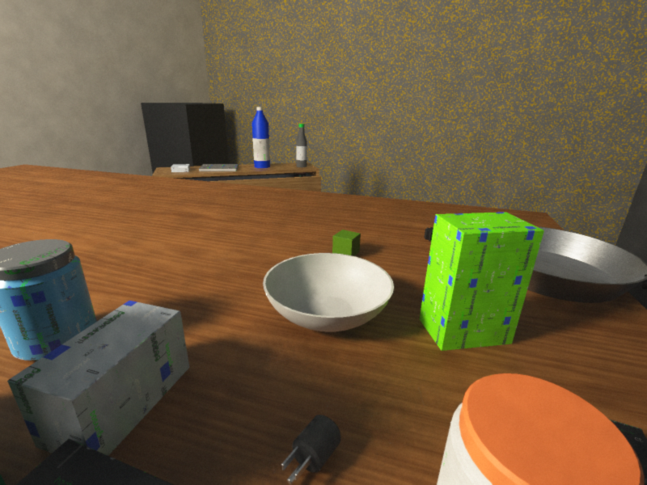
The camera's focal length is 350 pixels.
1. farther from camera: the box @ <103, 378> than the point at <371, 300>? Answer yes or no.
no
2. depth of the jar @ <42, 297>
(Unit: mm) Just the number.
357
3. The pan @ <584, 266> and the bowl @ <327, 290>: which is further from the camera?
pan
4. Could you estimate how far the point at <57, 316> is from the camera (mm)? Just the number.
372
